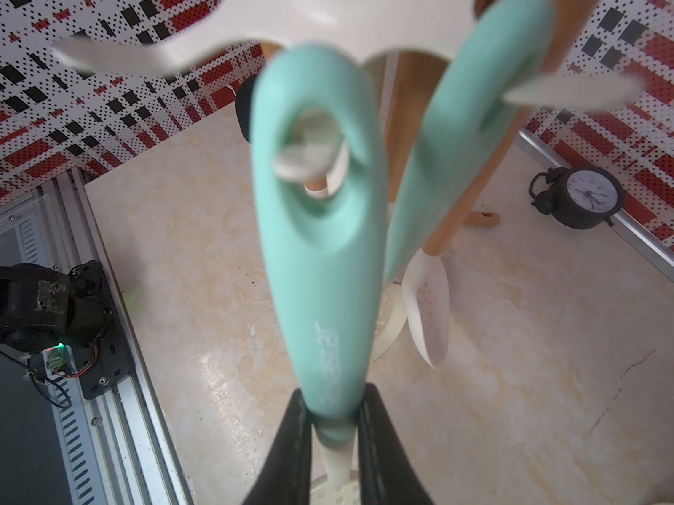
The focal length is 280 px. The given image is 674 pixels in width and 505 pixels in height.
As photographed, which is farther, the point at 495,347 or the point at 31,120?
the point at 31,120

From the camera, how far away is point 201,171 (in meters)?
0.540

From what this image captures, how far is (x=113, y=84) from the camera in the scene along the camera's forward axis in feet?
1.623

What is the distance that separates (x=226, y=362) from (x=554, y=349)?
46.8cm

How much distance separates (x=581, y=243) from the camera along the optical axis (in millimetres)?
449

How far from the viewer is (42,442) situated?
39.4 centimetres

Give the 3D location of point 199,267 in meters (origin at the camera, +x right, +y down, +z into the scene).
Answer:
(-0.233, 0.023, 0.473)

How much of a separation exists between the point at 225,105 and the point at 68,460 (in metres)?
0.651

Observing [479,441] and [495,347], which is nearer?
[479,441]

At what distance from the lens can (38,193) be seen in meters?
0.540

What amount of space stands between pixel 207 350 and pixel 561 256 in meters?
0.560

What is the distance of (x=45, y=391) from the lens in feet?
1.363

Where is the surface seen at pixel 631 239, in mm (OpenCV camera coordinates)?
(463, -20, 454)

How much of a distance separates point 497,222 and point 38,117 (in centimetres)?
78.5

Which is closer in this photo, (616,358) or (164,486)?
(164,486)

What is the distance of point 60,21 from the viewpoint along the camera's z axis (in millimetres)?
403

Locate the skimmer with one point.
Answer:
(317,263)

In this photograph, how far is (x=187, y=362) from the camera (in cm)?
42.2
